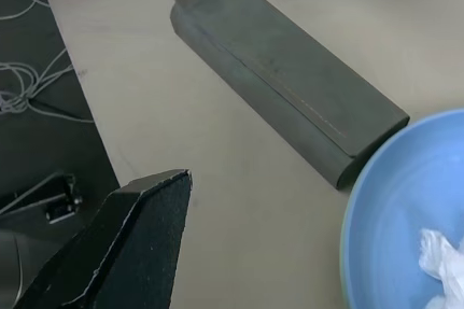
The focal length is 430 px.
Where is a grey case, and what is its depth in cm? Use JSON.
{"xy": [326, 111], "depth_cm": 22.0}
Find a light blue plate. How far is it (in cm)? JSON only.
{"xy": [412, 186], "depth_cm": 21.4}
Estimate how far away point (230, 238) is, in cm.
20.5
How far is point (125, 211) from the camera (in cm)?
7.0
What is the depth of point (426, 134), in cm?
22.0
